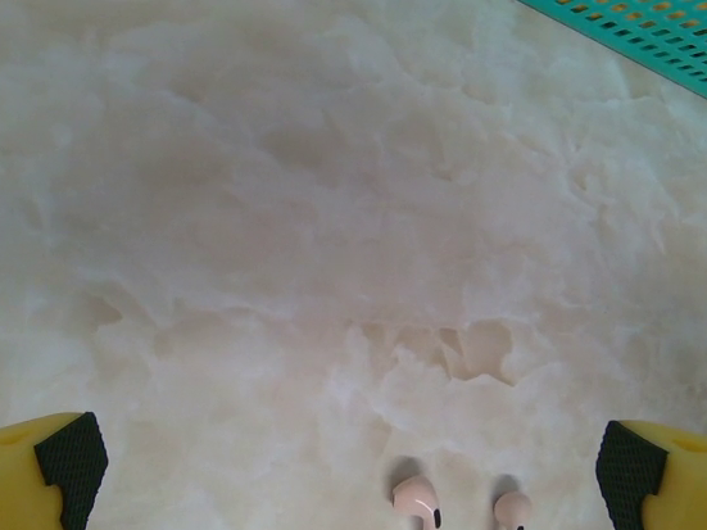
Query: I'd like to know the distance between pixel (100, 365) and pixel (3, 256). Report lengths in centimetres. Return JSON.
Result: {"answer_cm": 4.3}
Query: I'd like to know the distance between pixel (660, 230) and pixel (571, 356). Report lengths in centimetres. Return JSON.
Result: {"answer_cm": 10.4}
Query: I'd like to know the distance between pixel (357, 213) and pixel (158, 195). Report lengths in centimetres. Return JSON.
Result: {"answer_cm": 7.4}
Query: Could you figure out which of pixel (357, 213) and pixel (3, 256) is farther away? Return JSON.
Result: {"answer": "pixel (357, 213)"}
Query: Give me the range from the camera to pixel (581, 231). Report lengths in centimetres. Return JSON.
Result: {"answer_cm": 25.7}
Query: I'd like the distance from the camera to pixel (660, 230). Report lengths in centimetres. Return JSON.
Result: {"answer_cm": 28.7}
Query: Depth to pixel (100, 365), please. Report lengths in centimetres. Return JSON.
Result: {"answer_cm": 15.3}
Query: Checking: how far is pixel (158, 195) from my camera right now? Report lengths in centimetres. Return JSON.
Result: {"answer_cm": 16.7}
